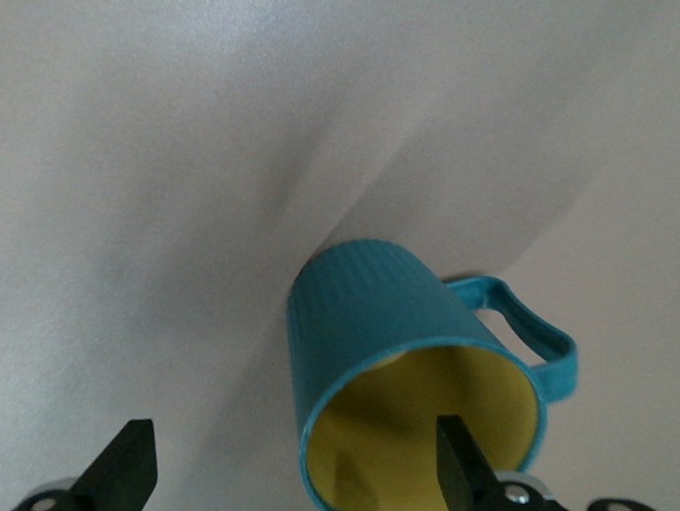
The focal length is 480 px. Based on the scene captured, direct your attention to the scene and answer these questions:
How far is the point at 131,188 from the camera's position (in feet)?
0.691

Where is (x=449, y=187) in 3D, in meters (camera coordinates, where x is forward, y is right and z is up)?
(0.237, 0.054, 0.034)

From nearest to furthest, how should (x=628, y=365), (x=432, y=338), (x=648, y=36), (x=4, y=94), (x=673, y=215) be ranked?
(x=432, y=338) < (x=4, y=94) < (x=648, y=36) < (x=673, y=215) < (x=628, y=365)

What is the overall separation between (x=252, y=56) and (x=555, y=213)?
17.2 centimetres

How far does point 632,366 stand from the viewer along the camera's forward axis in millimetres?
304

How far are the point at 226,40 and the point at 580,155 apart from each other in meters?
0.180

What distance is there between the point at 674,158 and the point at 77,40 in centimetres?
29.2

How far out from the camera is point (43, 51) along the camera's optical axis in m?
0.185

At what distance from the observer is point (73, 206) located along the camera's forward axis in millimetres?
209

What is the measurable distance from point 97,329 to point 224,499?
0.132 metres

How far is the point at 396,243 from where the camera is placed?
24.4 cm

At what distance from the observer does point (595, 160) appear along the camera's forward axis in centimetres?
24.6

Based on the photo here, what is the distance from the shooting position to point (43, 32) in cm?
18.3

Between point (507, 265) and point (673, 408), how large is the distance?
17.7 cm

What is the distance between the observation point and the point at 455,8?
20.7 centimetres

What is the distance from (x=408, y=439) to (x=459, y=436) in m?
0.081

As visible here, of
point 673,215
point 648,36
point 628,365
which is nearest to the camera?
point 648,36

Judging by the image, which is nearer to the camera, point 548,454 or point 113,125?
point 113,125

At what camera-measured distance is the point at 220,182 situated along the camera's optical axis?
0.217 m

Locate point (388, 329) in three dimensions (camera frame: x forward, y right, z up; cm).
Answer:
(15.9, 1.6, -2.4)

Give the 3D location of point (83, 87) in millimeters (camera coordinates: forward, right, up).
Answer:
(192, -106, 69)

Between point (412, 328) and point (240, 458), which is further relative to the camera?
point (240, 458)

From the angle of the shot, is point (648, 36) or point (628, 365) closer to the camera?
point (648, 36)
